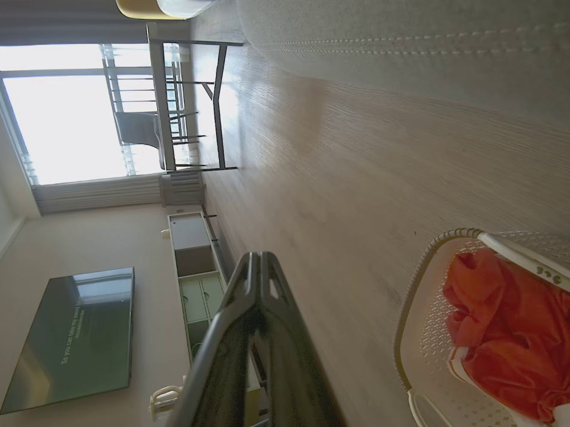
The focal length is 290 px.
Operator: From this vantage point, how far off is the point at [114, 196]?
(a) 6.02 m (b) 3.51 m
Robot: (b)
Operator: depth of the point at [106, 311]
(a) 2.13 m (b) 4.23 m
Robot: (a)
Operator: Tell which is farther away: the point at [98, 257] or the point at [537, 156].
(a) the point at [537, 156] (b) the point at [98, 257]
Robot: (b)
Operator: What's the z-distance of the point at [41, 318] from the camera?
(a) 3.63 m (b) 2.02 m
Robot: (b)
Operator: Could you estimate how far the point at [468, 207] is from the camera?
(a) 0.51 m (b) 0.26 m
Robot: (a)
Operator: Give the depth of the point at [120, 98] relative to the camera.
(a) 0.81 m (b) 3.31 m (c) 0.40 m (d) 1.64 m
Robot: (b)
